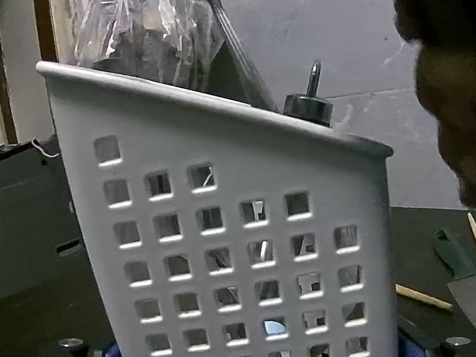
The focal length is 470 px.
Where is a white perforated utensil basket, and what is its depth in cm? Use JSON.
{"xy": [237, 230], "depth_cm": 9.9}
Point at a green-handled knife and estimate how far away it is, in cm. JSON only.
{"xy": [468, 289], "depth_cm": 31.1}
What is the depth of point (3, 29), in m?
1.465
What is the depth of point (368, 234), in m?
0.102
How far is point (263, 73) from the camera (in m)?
0.642
